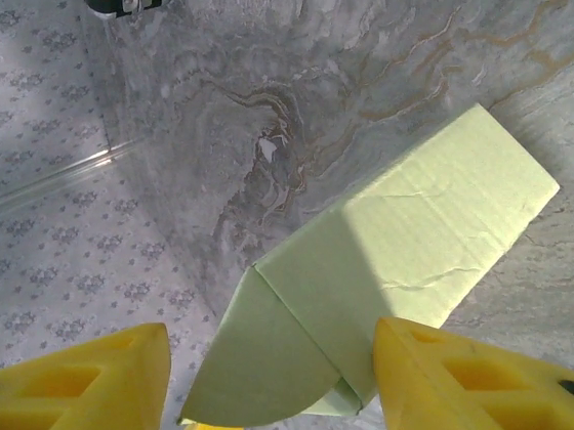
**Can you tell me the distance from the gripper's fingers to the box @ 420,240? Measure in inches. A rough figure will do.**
2

